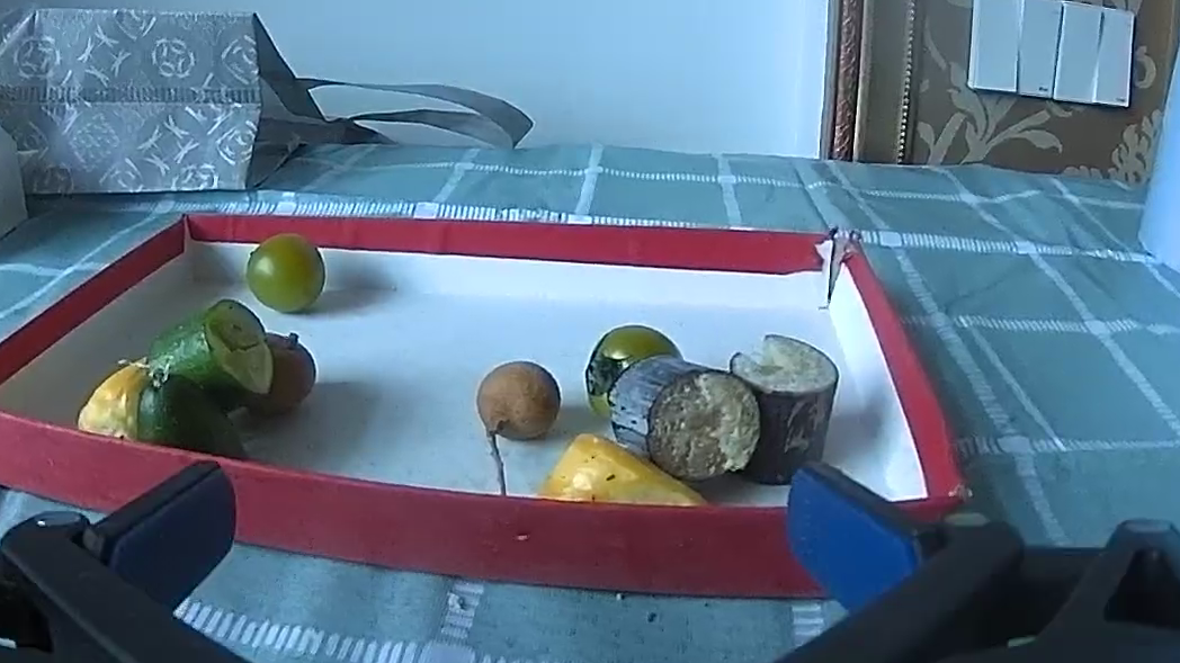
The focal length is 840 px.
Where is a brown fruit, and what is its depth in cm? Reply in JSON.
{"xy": [518, 399], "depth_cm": 26.9}
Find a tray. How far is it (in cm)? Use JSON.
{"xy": [361, 500], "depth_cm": 20.6}
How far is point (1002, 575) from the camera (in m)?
0.074
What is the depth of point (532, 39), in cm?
77.4
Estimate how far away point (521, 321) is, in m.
0.357
